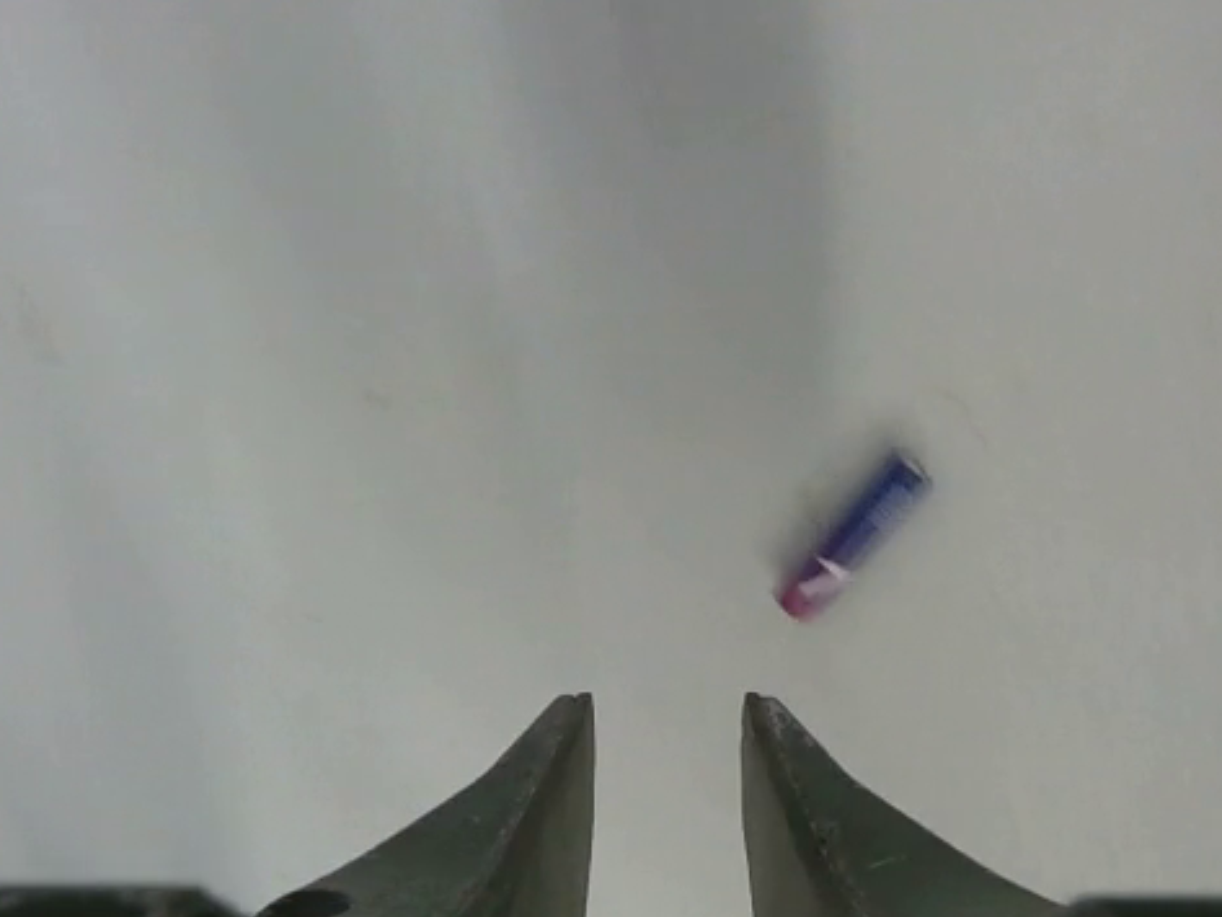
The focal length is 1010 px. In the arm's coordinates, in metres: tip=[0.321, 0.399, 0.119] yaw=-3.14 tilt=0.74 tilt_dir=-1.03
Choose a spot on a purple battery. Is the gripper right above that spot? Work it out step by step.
Purple battery: pixel (890, 492)
Where the gripper would land: (847, 581)
Gap right in the picture ≈ 0.009 m
Gap up in the picture ≈ 0.022 m
Picture right, in the arm's axes = (cos(yaw), sin(yaw)) = (cos(-3.14), sin(-3.14)) = (-1.000, -0.002)
Picture up, in the arm's axes = (-sin(yaw), cos(yaw)) = (0.002, -1.000)
Move = gap right · picture right + gap up · picture up = 0.009 · (-1.000, -0.002) + 0.022 · (0.002, -1.000) = (-0.009, -0.022) m
Goal = tip + move = (0.321, 0.399) + (-0.009, -0.022) = (0.312, 0.377) m
Length of the move = √((-0.009)² + (-0.022)²) = 0.024 m
Lined up (within 0.02 m)? 0.024 ≥ 0.02, so no
